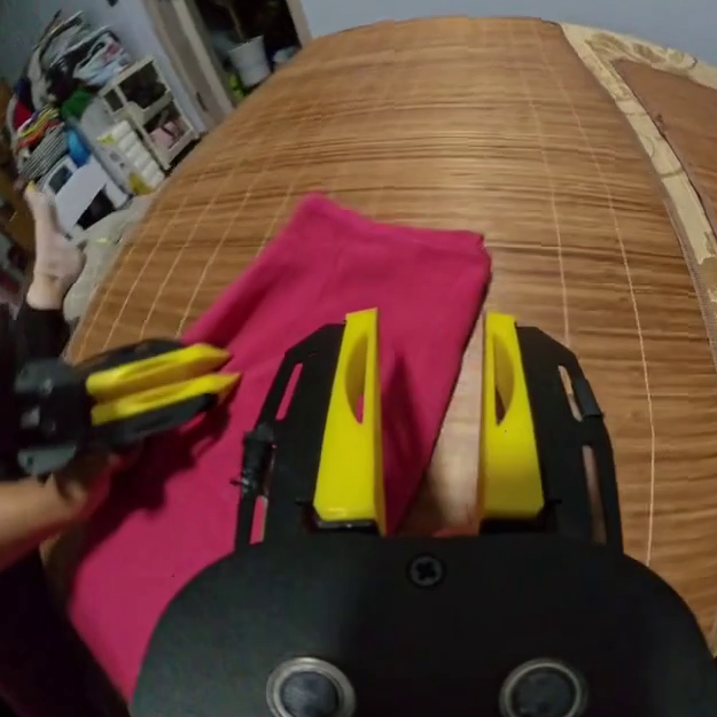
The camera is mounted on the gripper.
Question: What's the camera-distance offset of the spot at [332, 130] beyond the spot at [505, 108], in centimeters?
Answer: Roughly 9.4 centimeters

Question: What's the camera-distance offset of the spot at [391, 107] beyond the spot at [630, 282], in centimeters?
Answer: Roughly 25.0 centimeters

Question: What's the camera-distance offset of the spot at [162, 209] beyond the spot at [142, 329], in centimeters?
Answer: Roughly 12.7 centimeters

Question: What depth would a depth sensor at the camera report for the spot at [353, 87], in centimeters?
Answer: Roughly 57.6 centimeters

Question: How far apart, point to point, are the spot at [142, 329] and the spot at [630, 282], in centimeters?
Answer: Roughly 62.4 centimeters

